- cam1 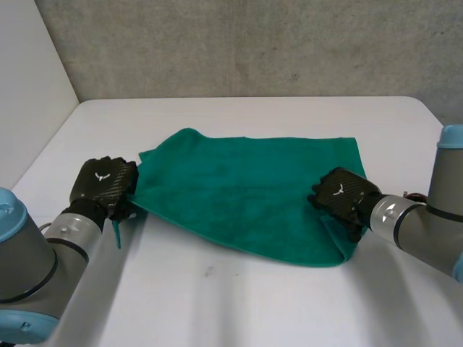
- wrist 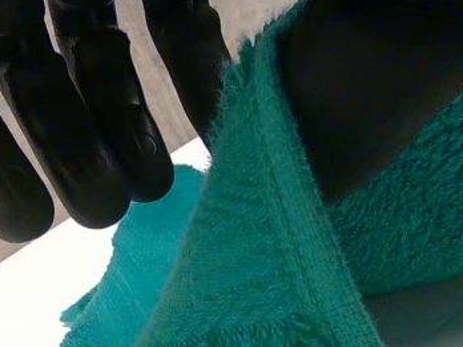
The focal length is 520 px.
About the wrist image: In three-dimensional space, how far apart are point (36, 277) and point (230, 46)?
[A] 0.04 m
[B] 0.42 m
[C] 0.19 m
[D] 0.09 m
B

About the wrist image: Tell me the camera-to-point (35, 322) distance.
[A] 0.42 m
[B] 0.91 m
A

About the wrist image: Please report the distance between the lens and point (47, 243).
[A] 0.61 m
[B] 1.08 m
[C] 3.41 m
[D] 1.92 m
A

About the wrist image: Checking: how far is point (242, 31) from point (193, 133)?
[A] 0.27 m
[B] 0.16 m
B

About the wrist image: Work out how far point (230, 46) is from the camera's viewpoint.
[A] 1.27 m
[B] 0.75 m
B

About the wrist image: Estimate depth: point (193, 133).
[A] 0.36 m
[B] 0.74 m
B

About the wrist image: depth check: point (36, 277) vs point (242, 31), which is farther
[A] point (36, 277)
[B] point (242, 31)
B

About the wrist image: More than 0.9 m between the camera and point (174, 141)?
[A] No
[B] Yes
A

